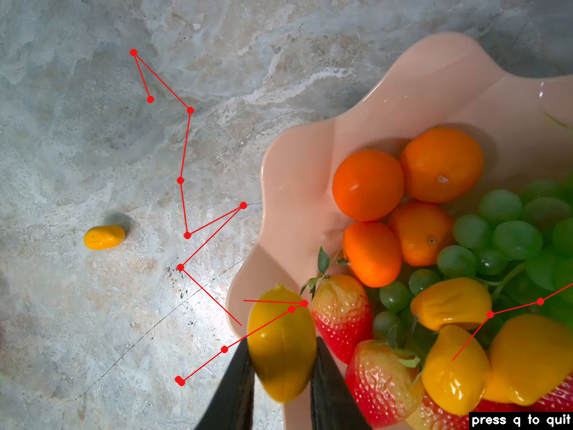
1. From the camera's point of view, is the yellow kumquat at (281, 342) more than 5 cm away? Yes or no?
yes
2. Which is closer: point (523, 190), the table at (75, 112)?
point (523, 190)
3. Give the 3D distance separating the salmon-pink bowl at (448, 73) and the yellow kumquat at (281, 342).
approximately 14.9 cm
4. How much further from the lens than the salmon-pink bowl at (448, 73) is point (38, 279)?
approximately 13.9 cm
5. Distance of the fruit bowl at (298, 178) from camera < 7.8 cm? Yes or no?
no
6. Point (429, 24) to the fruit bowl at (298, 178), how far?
approximately 15.2 cm
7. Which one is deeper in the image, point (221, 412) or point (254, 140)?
point (254, 140)
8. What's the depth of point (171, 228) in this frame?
approximately 23.2 cm
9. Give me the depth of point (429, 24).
approximately 18.2 cm
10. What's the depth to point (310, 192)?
approximately 16.7 cm
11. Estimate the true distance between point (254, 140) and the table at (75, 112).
approximately 20.8 cm
